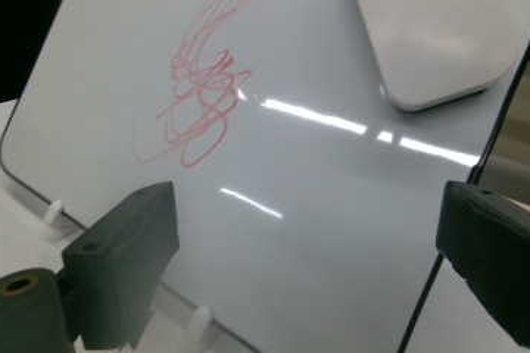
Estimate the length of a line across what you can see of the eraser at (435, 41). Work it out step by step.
Real span ≈ 7.0 cm
Edges: (377, 58), (510, 20)
Apparent span = √((510 - 377)² + (58 - 20)²) = 138 px
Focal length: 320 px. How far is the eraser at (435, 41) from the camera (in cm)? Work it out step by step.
Distance = focal length · real span / apparent span = 320 · 7.0 / 138 = 16.2 cm
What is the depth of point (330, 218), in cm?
18.6
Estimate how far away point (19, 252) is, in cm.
26.8
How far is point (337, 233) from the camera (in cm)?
18.2
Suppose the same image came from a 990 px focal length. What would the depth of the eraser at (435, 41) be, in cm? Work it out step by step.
Distance = focal length · real span / apparent span = 990 · 7.0 / 138 = 50.2 cm
